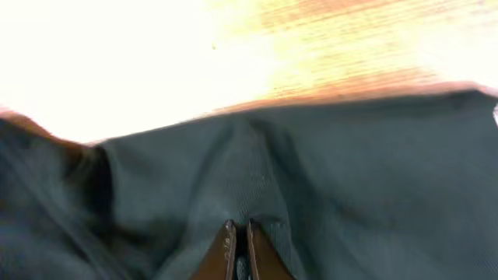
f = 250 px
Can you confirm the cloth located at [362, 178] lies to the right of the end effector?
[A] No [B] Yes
B
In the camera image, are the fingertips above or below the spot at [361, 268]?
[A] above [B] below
A
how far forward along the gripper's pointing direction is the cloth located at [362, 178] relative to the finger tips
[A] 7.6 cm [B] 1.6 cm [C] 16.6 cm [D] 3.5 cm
D
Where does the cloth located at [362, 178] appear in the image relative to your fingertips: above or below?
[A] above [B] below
A
